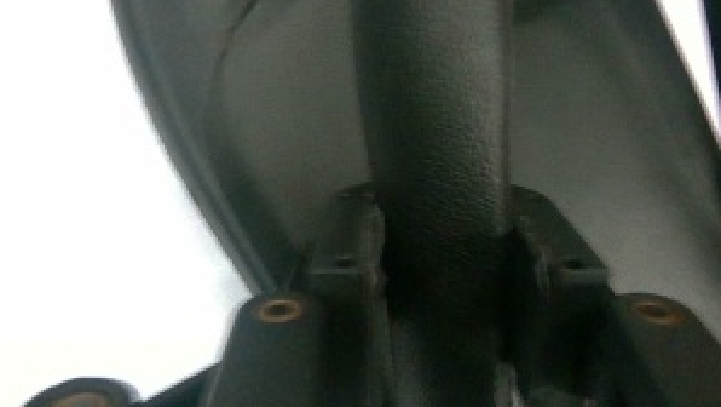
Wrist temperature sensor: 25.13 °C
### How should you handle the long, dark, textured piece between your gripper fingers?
Grip firmly, without twisting or scraping it.

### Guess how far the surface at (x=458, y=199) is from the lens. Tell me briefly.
Looks like 89 millimeters.

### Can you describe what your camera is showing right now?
My black gripper fingers are at the bottom, on either side of a long, rounded, dark piece with a grainy texture. Behind it is a larger dark grey surface with curved edges, set against a very bright white background. The view is somewhat blurry.

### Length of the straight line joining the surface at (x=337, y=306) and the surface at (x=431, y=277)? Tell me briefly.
23 millimeters

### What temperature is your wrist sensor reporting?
25.13 °C

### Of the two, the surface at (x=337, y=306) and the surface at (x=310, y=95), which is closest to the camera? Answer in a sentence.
That would be the surface at (x=337, y=306).

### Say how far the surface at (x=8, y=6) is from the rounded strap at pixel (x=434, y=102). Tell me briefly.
Approximately 115 millimeters.

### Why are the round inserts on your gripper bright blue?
They aren't blue; the round inserts on my gripper are a brassy, brownish colour.

